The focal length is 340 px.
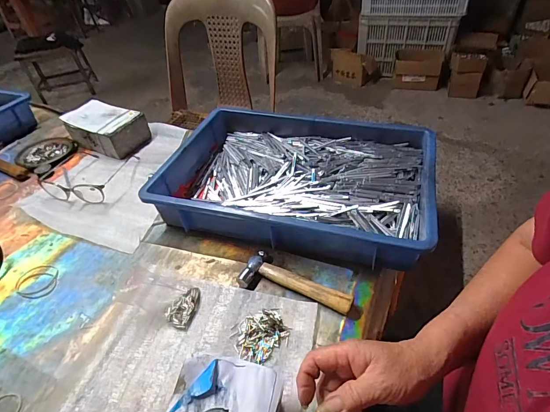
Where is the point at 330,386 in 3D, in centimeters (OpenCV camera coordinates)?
(5.0, 16.0, 30.0)

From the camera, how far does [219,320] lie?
440mm

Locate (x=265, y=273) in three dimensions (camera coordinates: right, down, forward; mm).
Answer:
(-13, 95, 475)

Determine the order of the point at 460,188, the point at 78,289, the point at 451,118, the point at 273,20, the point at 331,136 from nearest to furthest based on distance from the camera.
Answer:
the point at 78,289 < the point at 331,136 < the point at 273,20 < the point at 460,188 < the point at 451,118

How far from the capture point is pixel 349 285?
462 millimetres

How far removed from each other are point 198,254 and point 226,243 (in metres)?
0.048

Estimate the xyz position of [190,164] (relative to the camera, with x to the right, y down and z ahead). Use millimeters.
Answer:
(-152, -76, 617)

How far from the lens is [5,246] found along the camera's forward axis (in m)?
0.562

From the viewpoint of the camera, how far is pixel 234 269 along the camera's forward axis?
0.496m

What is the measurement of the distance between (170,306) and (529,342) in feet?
1.271

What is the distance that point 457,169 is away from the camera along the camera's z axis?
4.247ft

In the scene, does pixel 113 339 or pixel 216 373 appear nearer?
pixel 216 373

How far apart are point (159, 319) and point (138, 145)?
0.437 metres

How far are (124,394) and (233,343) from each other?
4.94 inches

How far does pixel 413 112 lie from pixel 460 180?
525 mm

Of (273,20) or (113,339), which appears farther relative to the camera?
(273,20)

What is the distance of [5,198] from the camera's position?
0.642 meters

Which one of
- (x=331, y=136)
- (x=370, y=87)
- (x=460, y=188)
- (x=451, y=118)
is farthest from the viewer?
(x=370, y=87)

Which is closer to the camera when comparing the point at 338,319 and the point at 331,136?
the point at 338,319

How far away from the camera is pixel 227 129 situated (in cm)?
69.6

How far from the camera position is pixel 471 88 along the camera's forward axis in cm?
155.0

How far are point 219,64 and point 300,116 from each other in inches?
20.49

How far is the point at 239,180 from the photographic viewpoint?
24.28 inches
